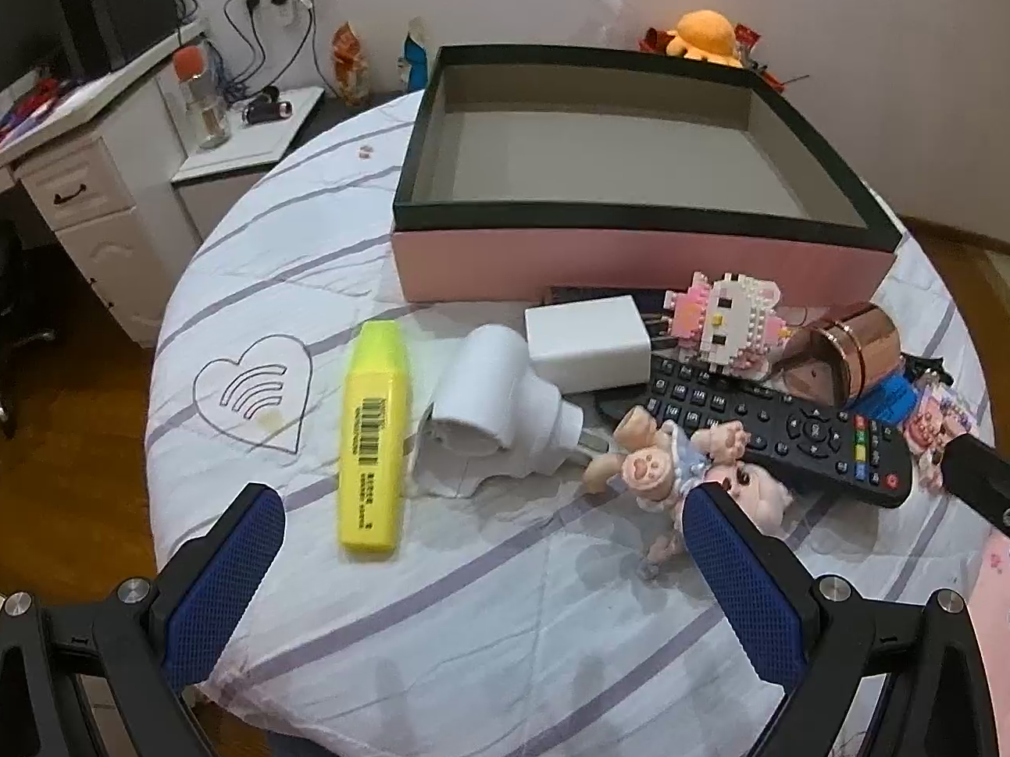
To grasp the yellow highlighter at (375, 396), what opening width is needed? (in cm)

Approx. 2.5cm.

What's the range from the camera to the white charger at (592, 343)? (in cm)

Approx. 18.7cm.

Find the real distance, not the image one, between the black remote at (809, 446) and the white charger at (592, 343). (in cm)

Approx. 10.0cm.

